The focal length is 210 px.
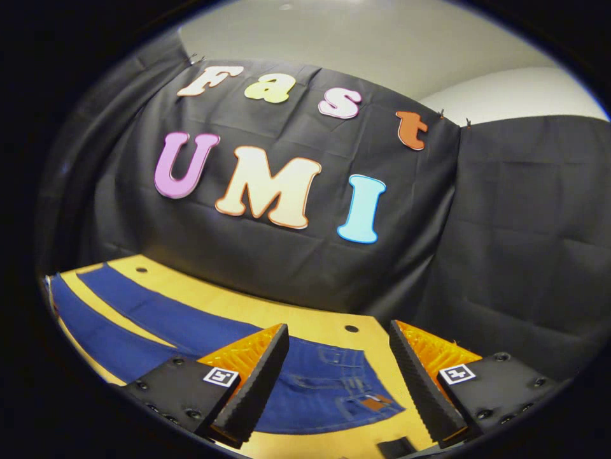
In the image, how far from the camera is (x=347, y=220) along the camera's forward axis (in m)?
0.776

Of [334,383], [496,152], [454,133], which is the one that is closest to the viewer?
[334,383]

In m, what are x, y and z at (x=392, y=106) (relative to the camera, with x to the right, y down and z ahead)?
(0.442, -0.787, 0.862)

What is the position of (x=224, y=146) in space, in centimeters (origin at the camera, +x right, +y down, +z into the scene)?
(-34.8, -38.1, 72.7)

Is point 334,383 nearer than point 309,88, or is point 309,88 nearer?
point 334,383

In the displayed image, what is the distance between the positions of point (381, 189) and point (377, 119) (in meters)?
0.442

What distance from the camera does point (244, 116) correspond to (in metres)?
0.738

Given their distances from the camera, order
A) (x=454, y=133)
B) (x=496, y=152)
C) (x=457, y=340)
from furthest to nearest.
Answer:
(x=454, y=133), (x=496, y=152), (x=457, y=340)

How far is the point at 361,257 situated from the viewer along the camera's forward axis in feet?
2.546

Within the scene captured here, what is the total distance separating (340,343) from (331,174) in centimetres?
69.5

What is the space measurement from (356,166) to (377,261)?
0.461m

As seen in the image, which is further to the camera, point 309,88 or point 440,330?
point 309,88

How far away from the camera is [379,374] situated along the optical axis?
361 mm

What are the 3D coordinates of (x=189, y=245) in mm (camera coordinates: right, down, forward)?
(-466, 68, 716)

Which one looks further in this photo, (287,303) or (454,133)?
(454,133)

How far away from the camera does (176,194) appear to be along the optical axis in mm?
685

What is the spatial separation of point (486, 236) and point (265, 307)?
3.246ft

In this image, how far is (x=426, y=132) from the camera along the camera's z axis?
88.8cm

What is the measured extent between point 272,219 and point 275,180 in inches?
6.63

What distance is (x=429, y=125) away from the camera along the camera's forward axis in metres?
0.894

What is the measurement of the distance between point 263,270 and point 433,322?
2.613 ft

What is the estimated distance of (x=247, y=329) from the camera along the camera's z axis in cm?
47.5

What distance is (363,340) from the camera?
21.98 inches
